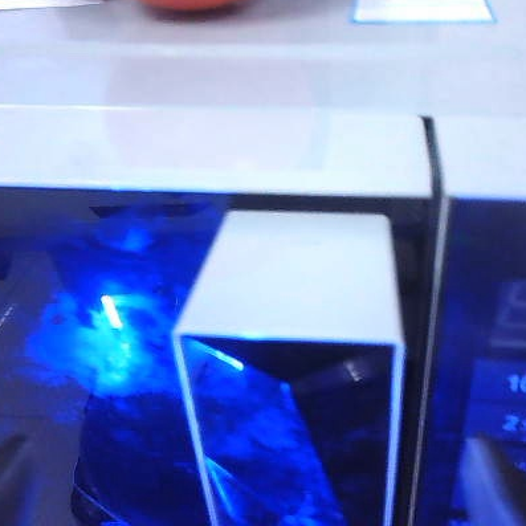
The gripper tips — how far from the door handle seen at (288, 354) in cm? 1.6
